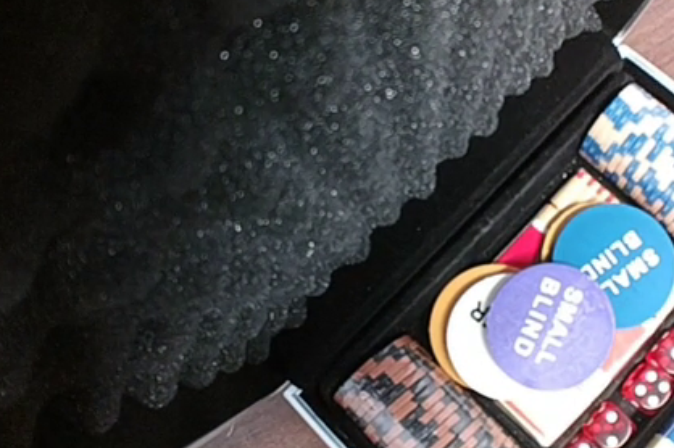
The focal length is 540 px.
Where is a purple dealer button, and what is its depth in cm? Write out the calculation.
Location: (549, 318)
Edges: (505, 371), (594, 282)
Apparent size = sqrt((594 - 505)**2 + (371 - 282)**2) = 126 px
Physical size ~ 4.5 cm
Distance = focal length * physical size / apparent size = 540 * 4.5 / 126 = 19.3 cm
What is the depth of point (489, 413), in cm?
19.5
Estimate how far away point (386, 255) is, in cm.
20.1
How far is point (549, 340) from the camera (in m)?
0.185
